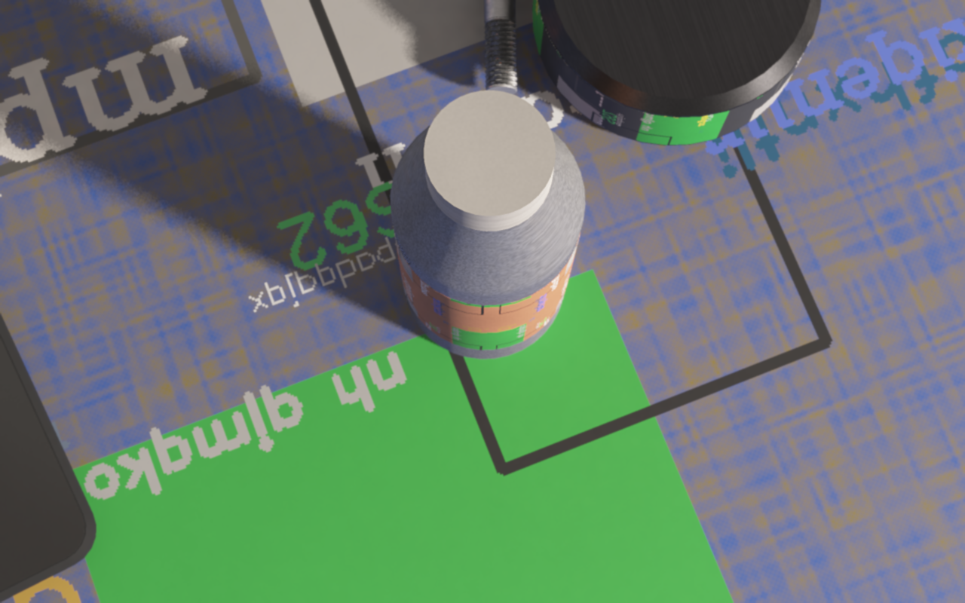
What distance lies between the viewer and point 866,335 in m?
0.483

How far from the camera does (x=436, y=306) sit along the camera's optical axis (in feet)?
1.399

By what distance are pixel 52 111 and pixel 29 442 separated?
0.105 meters

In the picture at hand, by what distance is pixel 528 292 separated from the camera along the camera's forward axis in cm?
40.4

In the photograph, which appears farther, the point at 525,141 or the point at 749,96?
the point at 749,96

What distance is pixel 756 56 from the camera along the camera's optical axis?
0.465m

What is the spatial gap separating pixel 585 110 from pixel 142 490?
175mm

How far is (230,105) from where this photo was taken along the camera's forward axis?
1.632 ft

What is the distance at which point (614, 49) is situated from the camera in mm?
465

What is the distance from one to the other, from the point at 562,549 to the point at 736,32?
159 mm

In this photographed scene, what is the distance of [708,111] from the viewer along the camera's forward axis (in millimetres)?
465

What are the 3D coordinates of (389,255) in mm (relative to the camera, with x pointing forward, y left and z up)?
(487, 28, 14)

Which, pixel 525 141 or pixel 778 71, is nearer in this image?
pixel 525 141

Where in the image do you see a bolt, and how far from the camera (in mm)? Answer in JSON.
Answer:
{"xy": [500, 45], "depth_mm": 488}

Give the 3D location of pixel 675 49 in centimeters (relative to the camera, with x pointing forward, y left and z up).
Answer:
(46.6, -5.6, 7.3)

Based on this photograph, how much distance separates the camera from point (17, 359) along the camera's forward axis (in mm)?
472

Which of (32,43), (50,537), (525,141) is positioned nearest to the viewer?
(525,141)

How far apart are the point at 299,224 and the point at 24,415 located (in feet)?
0.324
